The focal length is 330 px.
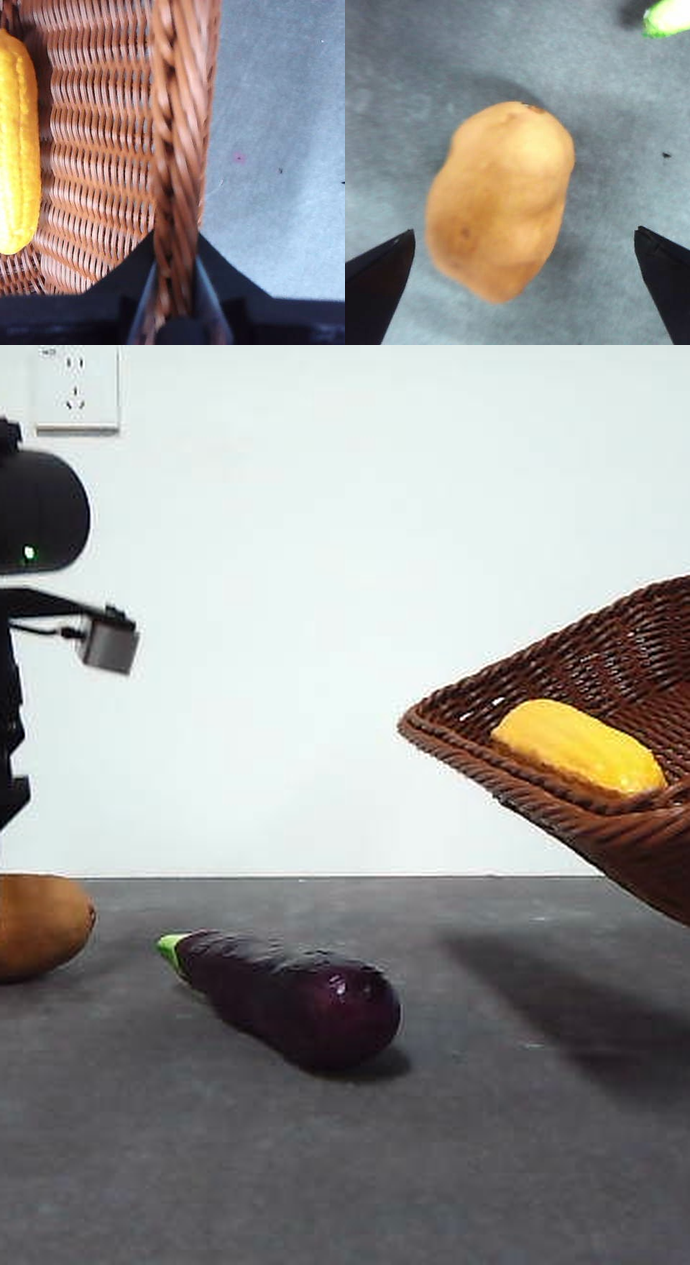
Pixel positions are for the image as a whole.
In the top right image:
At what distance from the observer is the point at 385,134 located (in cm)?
20.5

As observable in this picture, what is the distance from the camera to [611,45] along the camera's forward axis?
6.18 inches

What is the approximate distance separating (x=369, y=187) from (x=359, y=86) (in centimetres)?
6.4

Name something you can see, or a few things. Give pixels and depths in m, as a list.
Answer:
- potato (502, 199): 0.132 m
- counter (356, 86): 0.203 m

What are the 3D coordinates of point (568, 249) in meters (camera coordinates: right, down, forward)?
(0.029, 0.045, 0.188)

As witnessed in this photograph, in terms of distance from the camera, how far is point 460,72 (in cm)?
18.2

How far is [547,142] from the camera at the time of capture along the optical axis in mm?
133

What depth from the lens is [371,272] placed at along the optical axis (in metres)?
0.099

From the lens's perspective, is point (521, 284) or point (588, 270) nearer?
point (521, 284)

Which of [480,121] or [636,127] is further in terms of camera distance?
[636,127]

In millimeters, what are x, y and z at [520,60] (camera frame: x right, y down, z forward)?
(1, -59, 171)

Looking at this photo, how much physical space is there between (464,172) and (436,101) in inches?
2.82

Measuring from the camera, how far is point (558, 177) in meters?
0.137

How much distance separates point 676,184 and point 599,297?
0.258 feet

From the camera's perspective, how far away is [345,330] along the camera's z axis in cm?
8.9

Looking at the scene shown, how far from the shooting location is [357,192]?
0.223m

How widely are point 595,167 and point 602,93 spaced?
1.50 inches

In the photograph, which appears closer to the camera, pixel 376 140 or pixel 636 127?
pixel 636 127
